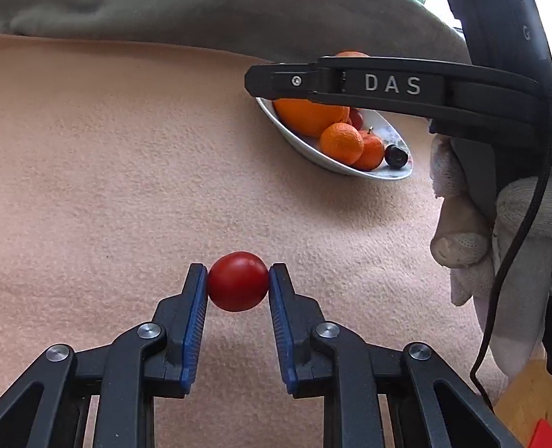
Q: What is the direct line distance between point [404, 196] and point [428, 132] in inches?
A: It's about 10.2 inches.
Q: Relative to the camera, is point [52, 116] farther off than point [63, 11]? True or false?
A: False.
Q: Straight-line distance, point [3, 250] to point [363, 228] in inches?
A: My estimate is 9.5 inches.
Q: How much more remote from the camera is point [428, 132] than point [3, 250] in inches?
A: Looks like 14.5 inches.
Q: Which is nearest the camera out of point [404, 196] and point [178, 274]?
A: It's point [178, 274].
